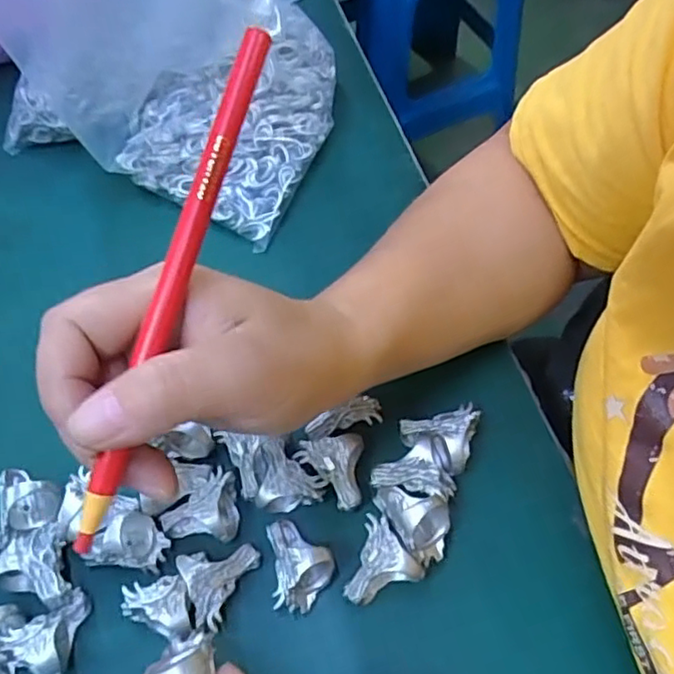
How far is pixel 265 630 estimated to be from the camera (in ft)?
0.924

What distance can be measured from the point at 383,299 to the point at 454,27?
115.6 cm

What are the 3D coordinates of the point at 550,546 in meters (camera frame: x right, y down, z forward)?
(0.104, 0.102, 0.299)

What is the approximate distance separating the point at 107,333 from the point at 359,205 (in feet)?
0.765

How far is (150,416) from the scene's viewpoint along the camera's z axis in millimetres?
175

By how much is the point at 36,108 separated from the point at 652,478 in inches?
16.71

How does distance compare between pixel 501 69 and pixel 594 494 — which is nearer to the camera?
pixel 594 494

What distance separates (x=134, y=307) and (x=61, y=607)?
16.6 centimetres

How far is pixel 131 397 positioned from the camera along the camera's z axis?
0.575 feet

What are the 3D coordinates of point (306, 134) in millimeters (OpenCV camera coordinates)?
(-20, -131, 397)

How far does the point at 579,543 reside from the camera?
29.9cm

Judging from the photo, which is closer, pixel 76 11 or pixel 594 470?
pixel 594 470

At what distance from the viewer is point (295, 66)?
1.352 ft

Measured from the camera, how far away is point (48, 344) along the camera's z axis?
0.183 metres

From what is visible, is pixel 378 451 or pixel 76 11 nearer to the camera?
pixel 378 451

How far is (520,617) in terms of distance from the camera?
289 millimetres

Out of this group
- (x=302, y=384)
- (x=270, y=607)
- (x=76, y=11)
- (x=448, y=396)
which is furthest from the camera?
(x=76, y=11)

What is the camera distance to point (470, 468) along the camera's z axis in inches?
12.18

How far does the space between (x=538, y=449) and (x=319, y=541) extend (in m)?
0.121

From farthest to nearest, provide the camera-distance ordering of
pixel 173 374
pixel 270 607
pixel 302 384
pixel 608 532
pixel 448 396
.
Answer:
pixel 448 396 → pixel 270 607 → pixel 608 532 → pixel 302 384 → pixel 173 374

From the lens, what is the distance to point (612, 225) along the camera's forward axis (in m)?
0.274

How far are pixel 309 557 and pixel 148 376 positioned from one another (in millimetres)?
135

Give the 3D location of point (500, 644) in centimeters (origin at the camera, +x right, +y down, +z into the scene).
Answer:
(7.6, 14.2, 28.5)
